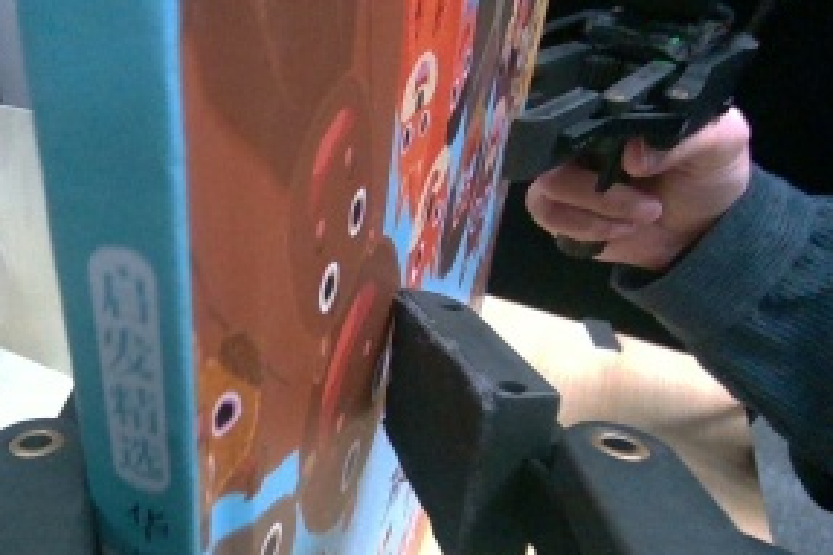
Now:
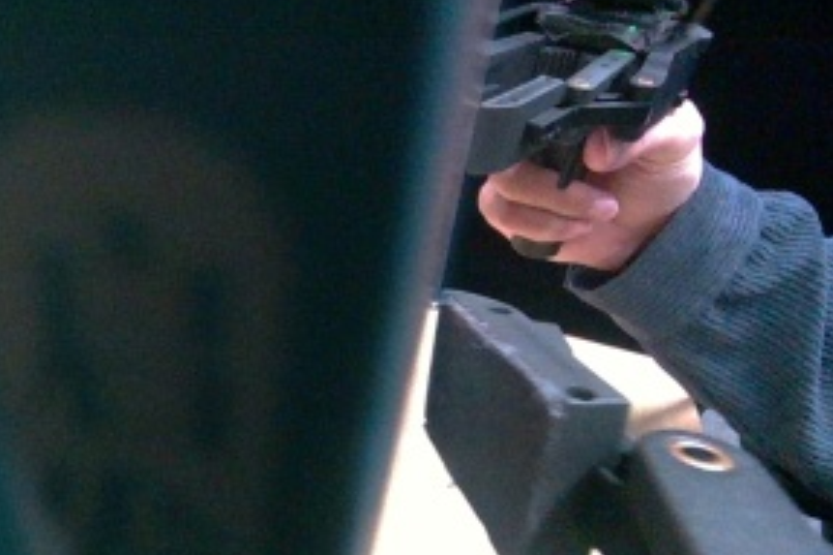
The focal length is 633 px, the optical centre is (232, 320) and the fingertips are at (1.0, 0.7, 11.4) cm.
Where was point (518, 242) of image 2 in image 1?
[562, 241]
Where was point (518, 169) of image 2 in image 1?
[560, 172]
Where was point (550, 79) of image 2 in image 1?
[586, 91]
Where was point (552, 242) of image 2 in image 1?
[596, 242]
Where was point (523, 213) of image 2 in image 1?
[567, 213]
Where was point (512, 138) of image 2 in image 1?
[544, 147]
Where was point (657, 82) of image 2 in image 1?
[692, 94]
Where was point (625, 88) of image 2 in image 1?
[661, 100]
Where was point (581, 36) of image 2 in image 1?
[625, 46]
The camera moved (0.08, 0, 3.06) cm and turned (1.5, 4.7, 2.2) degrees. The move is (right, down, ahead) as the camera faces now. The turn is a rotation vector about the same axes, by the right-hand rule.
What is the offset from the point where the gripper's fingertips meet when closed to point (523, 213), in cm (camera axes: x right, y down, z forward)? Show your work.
Same point in image 1: (567, 213)
Lens distortion: small
Without the rotation = (567, 213) rotated by (-1.5, -4.7, -2.2) degrees = (498, 222)
Disparity in x = 498 - 523 = -25 px
Pixels from centre = 498 - 232 = 266 px
Depth = (focal length * move right - pixels from centre * move ahead) / disparity = (633 * 0.08 - 266 * 3.06) / (-25) = (50.64 - 813.96) / (-25) = -763.32 / (-25) = 30.5 cm
Right of the camera = (x - centre x) * depth / focal length = (523 - 232) * 30.5 / 633 = 14.0 cm
Down from the camera = (y - centre y) * depth / focal length = (213 - 320) * 30.5 / 633 = -5.2 cm
From the fingertips = (right, down, depth) - fingertips = (14.0, -5.2, 30.5) - (1.0, 0.7, 11.4) = (13.0, -5.9, 19.1) cm
Between the fingers? no
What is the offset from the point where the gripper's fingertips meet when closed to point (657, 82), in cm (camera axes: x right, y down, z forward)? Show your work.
Same point in image 1: (692, 94)
Lens distortion: small
Without the rotation = (692, 94) rotated by (-1.5, -4.7, -2.2) degrees = (605, 108)
Disparity in x = 605 - 657 = -52 px
Pixels from centre = 605 - 232 = 373 px
Depth = (focal length * move right - pixels from centre * move ahead) / disparity = (633 * 0.08 - 373 * 3.06) / (-52) = (50.64 - 1141.38) / (-52) = -1090.74 / (-52) = 21.0 cm
Right of the camera ≈ 14.3 cm
Down from the camera ≈ -8.0 cm
From the fingertips = (right, down, depth) - fingertips = (14.3, -8.0, 21.0) - (1.0, 0.7, 11.4) = (13.3, -8.7, 9.6) cm
Between the fingers? no
